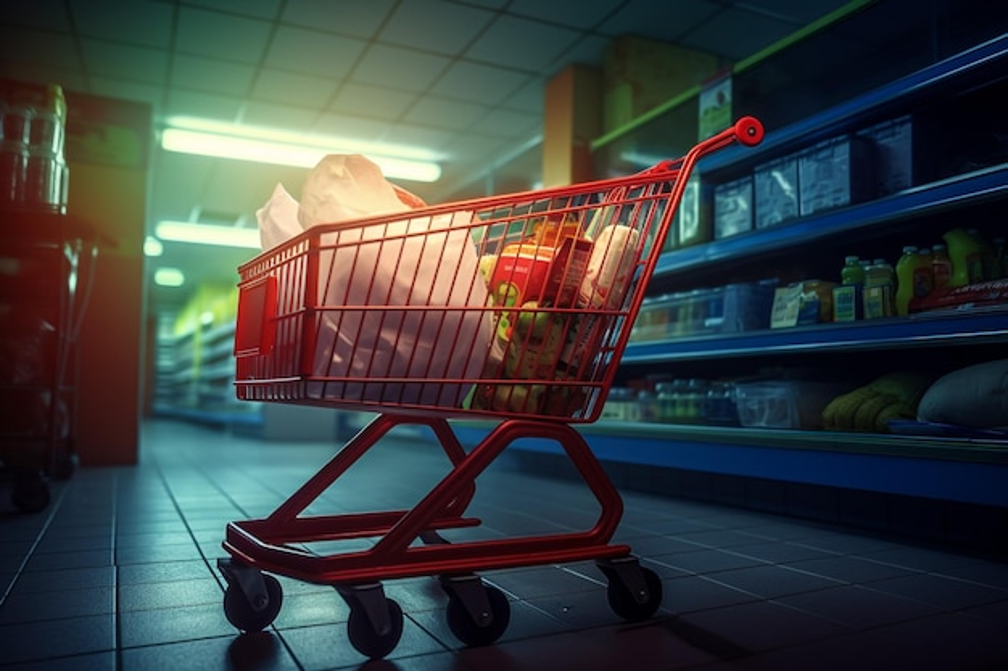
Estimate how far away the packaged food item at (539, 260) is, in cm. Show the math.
Endpoints: (494, 258), (589, 258)
Physical size ≈ 18.6 cm
Apparent size = 589 − 494 = 95 px
Focal length ≈ 730 px
Distance = focal length × physical size ÷ apparent size = 730 × 18.6 ÷ 95 = 142.9 cm
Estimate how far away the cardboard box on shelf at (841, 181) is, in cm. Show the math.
Endpoints: (836, 138), (836, 208)
Physical size ≈ 27.0 cm
Apparent size = 208 − 138 = 70 px
Distance = focal length × physical size ÷ apparent size = 730 × 27.0 ÷ 70 = 281.6 cm
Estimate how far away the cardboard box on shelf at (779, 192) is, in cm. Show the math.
Endpoints: (775, 160), (777, 224)
Physical size ≈ 27.9 cm
Apparent size = √((777 − 775)² + (224 − 160)²) = 64 px
Distance = focal length × physical size ÷ apparent size = 730 × 27.9 ÷ 64 = 318.2 cm
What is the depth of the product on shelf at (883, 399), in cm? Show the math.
Endpoints: (822, 428), (931, 379)
Physical size ≈ 42.3 cm
Apparent size = √((931 − 822)² + (428 − 379)²) = 120 px
Distance = focal length × physical size ÷ apparent size = 730 × 42.3 ÷ 120 = 257.3 cm
